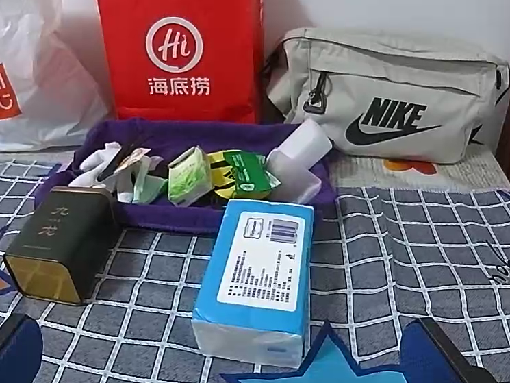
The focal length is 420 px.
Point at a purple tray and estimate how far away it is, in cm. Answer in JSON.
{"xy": [105, 139], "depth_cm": 63.7}
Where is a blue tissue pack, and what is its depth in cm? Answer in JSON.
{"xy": [259, 279], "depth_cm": 34.8}
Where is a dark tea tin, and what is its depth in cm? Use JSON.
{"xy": [60, 245], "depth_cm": 38.3}
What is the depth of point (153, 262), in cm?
45.0
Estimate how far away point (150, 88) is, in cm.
62.8
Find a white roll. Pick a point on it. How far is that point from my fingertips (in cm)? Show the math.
Where the fingertips would meet: pixel (226, 313), depth ≈ 12.9 cm
White roll: pixel (303, 149), depth ≈ 52.0 cm
Forward = object depth - fingertip depth = 52.0 - 12.9 = 39.1 cm
Right of the fingertips ≈ 10.0 cm
Down from the fingertips ≈ -9.6 cm
Straight-line distance = √(forward² + right² + down²) = √(39.1² + 10.0² + (-9.6)²) = 41.5 cm
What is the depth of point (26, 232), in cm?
39.9
